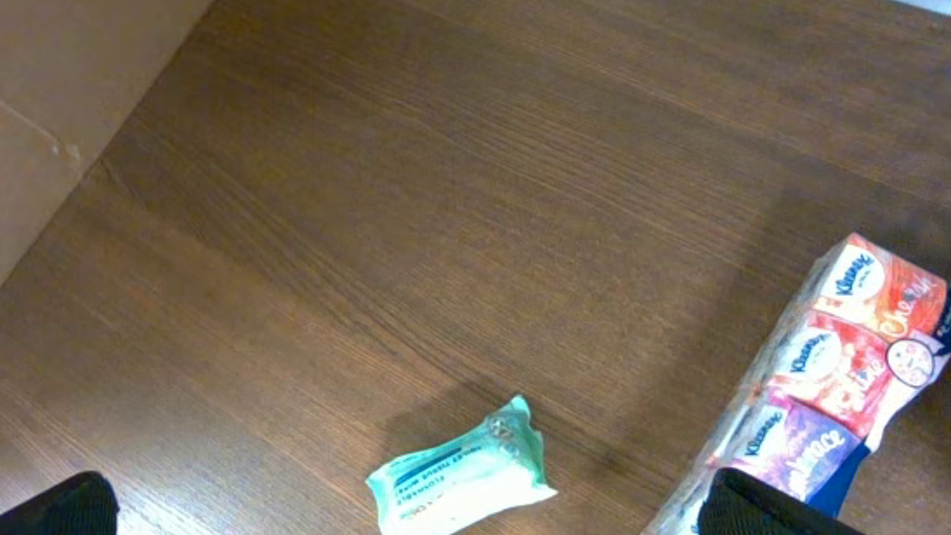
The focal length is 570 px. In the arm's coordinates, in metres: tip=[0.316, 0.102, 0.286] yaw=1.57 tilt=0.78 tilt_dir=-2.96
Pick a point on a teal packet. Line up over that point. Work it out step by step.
Teal packet: pixel (460, 482)
Going straight down, the gripper lands at: (503, 489)
Gap right in the image ~ -0.026 m
Gap up in the image ~ 0.004 m
Image right, in the arm's axes = (cos(yaw), sin(yaw)) = (cos(1.57), sin(1.57)) = (0.001, 1.000)
Image up, in the arm's axes = (-sin(yaw), cos(yaw)) = (-1.000, 0.001)
Move = gap right * image right + gap up * image up = -0.026 * (0.001, 1.000) + 0.004 * (-1.000, 0.001) = (-0.004, -0.026) m
Goal = tip + move = (0.316, 0.102) + (-0.004, -0.026) = (0.312, 0.076) m
Distance to move = sqrt((-0.004)**2 + (-0.026)**2) = 0.026 m
Lined up to begin with (within 0.02 m)? 0.026 >= 0.02, so no
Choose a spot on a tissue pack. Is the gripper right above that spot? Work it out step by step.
Tissue pack: pixel (821, 398)
Going straight down, the gripper lands at: (503, 489)
Gap right in the image ~ 0.173 m
Gap up in the image ~ 0.048 m
Image right, in the arm's axes = (cos(yaw), sin(yaw)) = (cos(1.57), sin(1.57)) = (0.001, 1.000)
Image up, in the arm's axes = (-sin(yaw), cos(yaw)) = (-1.000, 0.001)
Move = gap right * image right + gap up * image up = 0.173 * (0.001, 1.000) + 0.048 * (-1.000, 0.001) = (-0.048, 0.173) m
Goal = tip + move = (0.316, 0.102) + (-0.048, 0.173) = (0.268, 0.275) m
Distance to move = sqrt((-0.048)**2 + 0.173**2) = 0.180 m
Lined up (within 0.02 m)? 0.180 >= 0.02, so no
